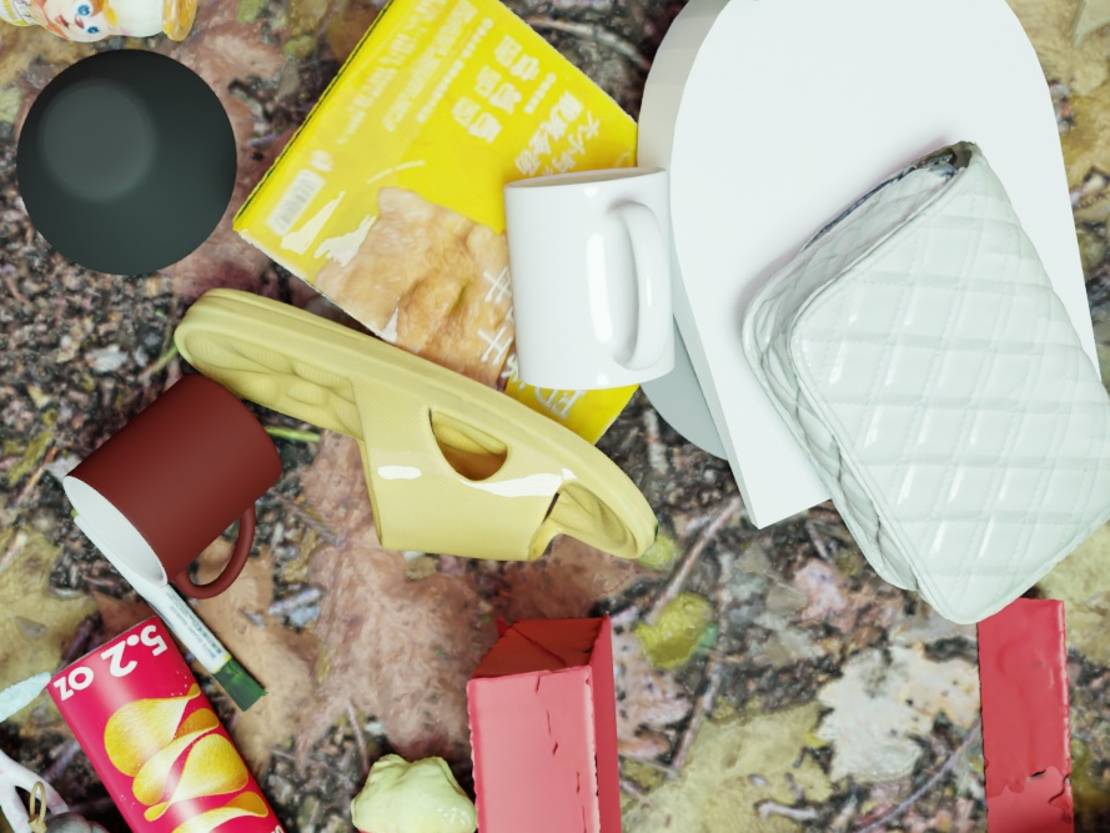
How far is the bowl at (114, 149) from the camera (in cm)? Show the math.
Opposite edges: (126, 49), (126, 275)
Physical span ≈ 11.9 cm
Span in the image = 275 - 49 = 226 px
Focal length ≈ 1150 px
Distance = focal length × physical span / span in the image = 1150 × 11.9 / 226 = 60.6 cm
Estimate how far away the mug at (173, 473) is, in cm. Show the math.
Opposite edges: (105, 440), (237, 576)
Physical span ≈ 9.7 cm
Span in the image = √((237 - 105)² + (576 - 440)²) = 190 px
Distance = focal length × physical span / span in the image = 1150 × 9.7 / 190 = 58.7 cm
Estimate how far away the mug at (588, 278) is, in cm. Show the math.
Opposite edges: (588, 171), (588, 390)
Physical span ≈ 9.9 cm
Span in the image = 390 - 171 = 219 px
Distance = focal length × physical span / span in the image = 1150 × 9.9 / 219 = 52.0 cm
